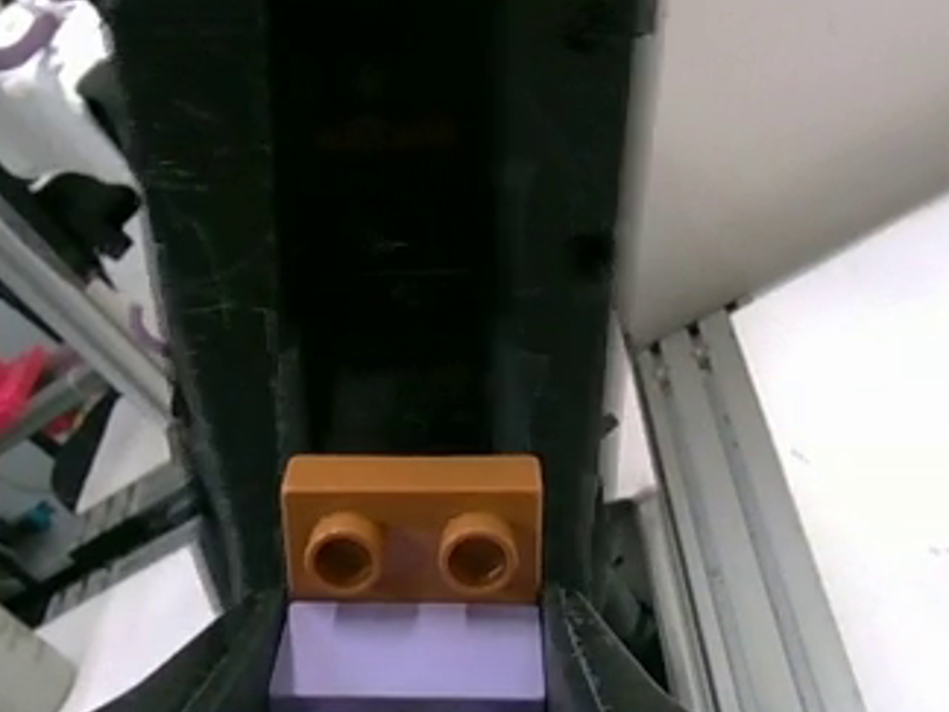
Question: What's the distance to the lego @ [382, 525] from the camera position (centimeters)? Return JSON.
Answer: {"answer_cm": 13.8}

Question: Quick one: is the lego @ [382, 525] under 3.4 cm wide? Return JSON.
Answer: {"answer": true}

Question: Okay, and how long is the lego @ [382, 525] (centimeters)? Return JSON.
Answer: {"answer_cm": 3.1}

